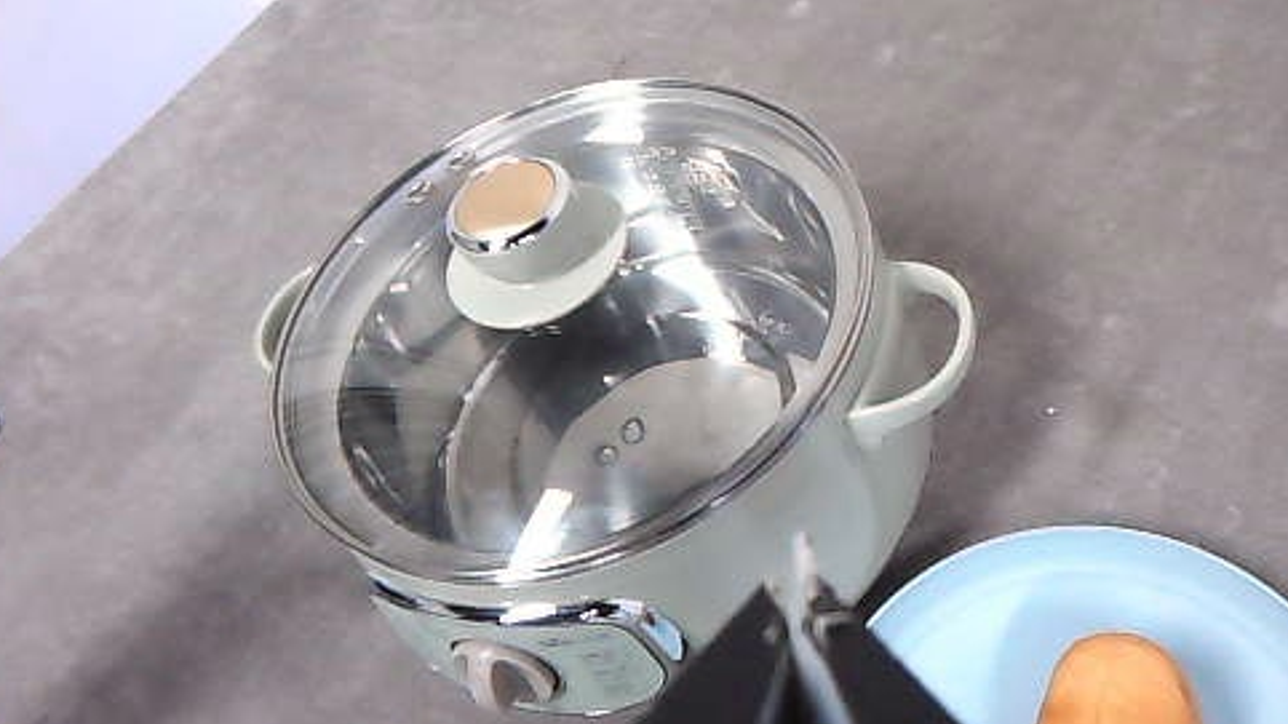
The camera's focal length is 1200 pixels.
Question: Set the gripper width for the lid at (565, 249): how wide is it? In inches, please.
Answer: 9.5 inches

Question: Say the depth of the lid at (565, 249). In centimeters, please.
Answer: 42.5 centimeters

